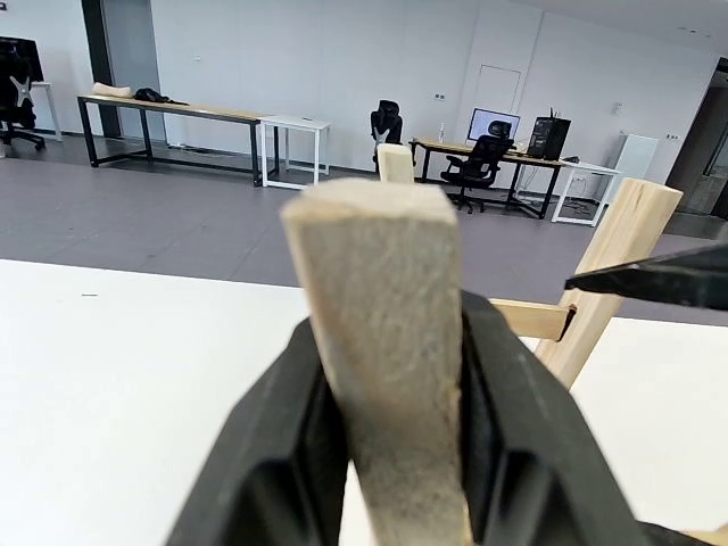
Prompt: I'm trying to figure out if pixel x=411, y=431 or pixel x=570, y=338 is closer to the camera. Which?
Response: Pixel x=411, y=431

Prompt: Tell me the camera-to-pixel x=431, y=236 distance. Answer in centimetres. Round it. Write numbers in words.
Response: Six centimetres

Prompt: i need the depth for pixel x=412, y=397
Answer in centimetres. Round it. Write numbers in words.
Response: Six centimetres

